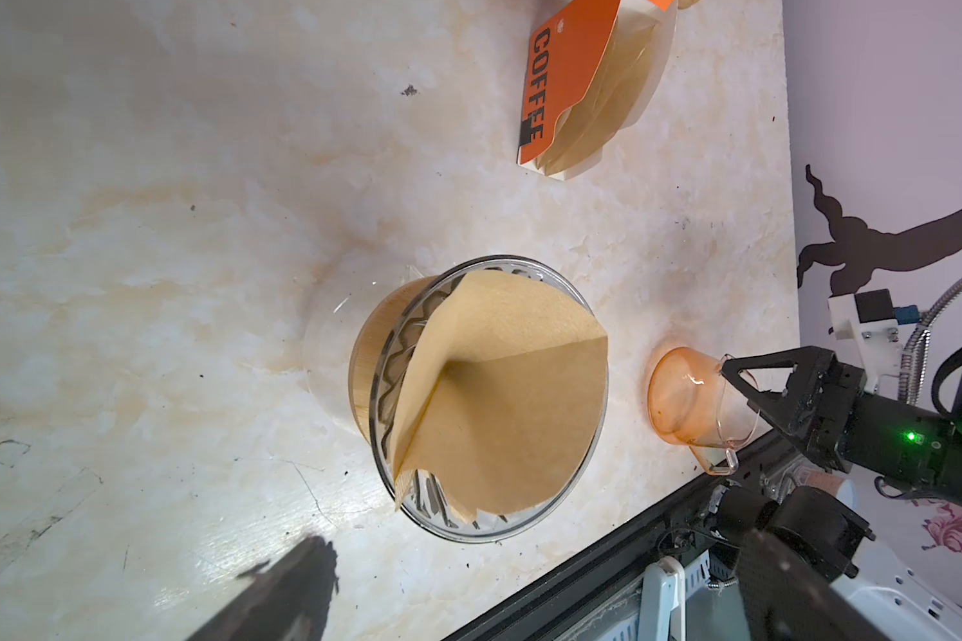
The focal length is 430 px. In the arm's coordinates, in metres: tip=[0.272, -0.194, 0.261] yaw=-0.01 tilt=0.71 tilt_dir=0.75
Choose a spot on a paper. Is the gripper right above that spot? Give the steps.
Paper: pixel (498, 413)
Where the gripper would land: (430, 480)
Error right in the image: about 0.051 m
Error up in the image: about 0.008 m
Image right, in the arm's axes = (cos(yaw), sin(yaw)) = (cos(-0.01), sin(-0.01)) = (1.000, -0.010)
Image up, in the arm's axes = (-sin(yaw), cos(yaw)) = (0.010, 1.000)
Move = error right * image right + error up * image up = 0.051 * (1.000, -0.010) + 0.008 * (0.010, 1.000) = (0.051, 0.007) m
New position = tip + move = (0.272, -0.194) + (0.051, 0.007) = (0.323, -0.187) m
Distance to move = sqrt(0.051^2 + 0.007^2) = 0.051 m
Lined up (within 0.02 m)? 0.051 >= 0.02, so no
